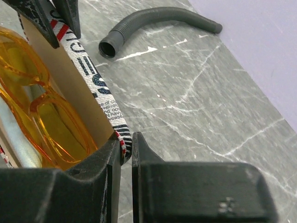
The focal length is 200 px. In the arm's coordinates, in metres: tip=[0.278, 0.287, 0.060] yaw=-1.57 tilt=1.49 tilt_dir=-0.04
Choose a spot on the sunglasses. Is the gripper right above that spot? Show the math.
Sunglasses: at (20, 69)
Where the gripper would land: (101, 159)
Gap right in the picture ≈ -0.086 m
Gap up in the picture ≈ 0.047 m
Picture right, in the arm's axes = (cos(yaw), sin(yaw)) = (cos(-1.57), sin(-1.57)) = (0.001, -1.000)
Picture up, in the arm's axes = (-sin(yaw), cos(yaw)) = (1.000, 0.001)
Move = gap right × picture right + gap up × picture up = -0.086 × (0.001, -1.000) + 0.047 × (1.000, 0.001) = (0.047, 0.086) m
Goal = tip + move = (0.278, 0.287) + (0.047, 0.086) = (0.325, 0.373) m
Length of the move = √(0.047² + 0.086²) = 0.098 m
Lined up (within 0.02 m)? 0.098 ≥ 0.02, so no
